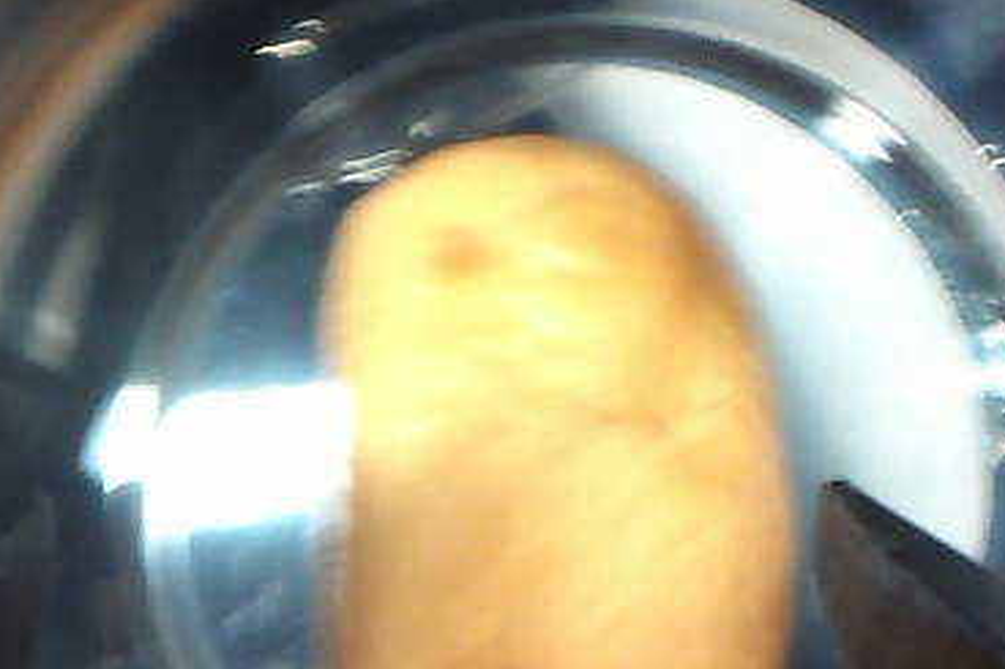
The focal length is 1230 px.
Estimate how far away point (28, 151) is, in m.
0.157
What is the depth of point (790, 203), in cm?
18.6
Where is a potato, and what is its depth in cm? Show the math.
Pixel: (561, 591)
Edges: (350, 520), (787, 508)
Size in pixels = sqrt((787 - 350)^2 + (520 - 508)^2) = 437 px
Physical size ≈ 4.4 cm
Distance = focal length * physical size / size in pixels = 1230 * 4.4 / 437 = 12.4 cm
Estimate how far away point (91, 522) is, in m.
0.176
